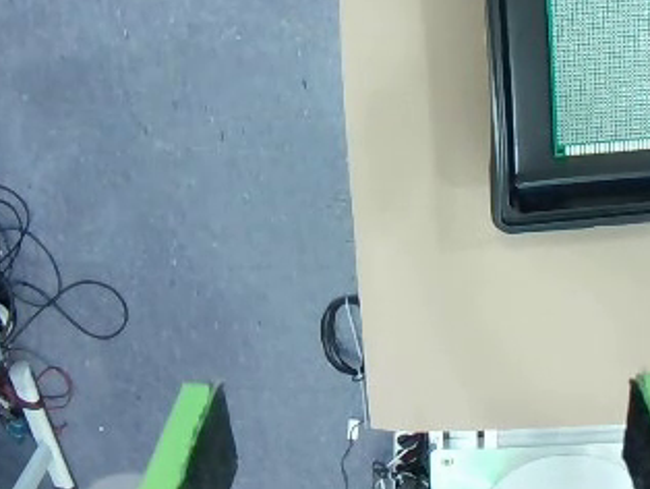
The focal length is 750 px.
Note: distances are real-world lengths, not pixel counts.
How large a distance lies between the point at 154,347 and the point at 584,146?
1347mm

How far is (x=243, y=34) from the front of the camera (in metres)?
1.234

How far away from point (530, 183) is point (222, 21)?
97.2 cm

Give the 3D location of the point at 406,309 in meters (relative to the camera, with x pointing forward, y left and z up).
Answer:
(0.417, -0.045, -0.037)

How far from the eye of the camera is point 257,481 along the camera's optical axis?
5.679 feet

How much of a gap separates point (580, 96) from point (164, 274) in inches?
48.53

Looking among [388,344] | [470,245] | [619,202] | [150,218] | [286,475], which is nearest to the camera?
[619,202]

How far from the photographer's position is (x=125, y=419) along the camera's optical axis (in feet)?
5.554

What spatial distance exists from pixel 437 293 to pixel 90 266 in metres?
1.228

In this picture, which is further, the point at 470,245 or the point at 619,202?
the point at 470,245

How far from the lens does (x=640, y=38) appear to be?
1.074ft

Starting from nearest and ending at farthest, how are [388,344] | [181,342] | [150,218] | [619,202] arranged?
[619,202] → [388,344] → [150,218] → [181,342]

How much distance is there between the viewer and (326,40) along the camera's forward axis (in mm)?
1220

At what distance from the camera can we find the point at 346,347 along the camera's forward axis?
4.921ft

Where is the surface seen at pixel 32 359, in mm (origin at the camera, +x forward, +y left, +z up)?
(1658, 692, -278)

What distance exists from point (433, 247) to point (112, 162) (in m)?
1.104

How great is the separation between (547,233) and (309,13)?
0.915 m

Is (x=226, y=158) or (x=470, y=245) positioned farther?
(x=226, y=158)

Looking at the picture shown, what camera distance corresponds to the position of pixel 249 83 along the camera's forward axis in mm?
1273

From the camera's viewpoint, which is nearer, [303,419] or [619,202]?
[619,202]

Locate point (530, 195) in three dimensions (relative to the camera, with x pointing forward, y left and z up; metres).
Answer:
(0.360, -0.102, 0.023)

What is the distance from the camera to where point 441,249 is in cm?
39.6

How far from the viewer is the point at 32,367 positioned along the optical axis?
1.670 m
